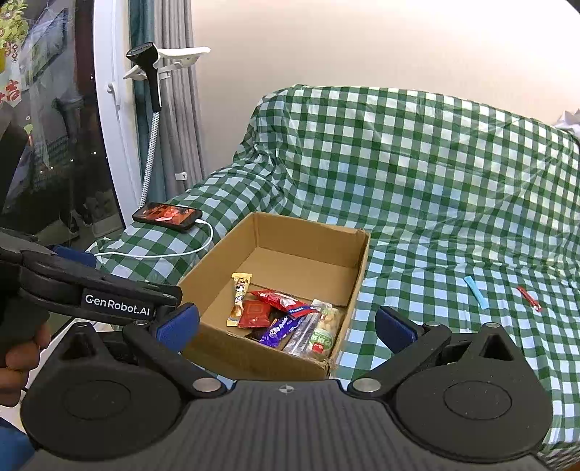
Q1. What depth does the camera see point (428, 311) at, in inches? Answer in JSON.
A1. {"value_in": 20.9}

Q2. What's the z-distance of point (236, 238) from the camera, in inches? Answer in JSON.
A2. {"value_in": 23.7}

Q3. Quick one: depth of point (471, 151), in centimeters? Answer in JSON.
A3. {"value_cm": 65.1}

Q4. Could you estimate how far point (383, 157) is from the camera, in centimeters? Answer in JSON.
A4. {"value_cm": 76.3}

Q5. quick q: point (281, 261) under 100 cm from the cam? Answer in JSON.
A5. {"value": true}

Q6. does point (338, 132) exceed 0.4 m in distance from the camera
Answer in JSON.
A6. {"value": true}

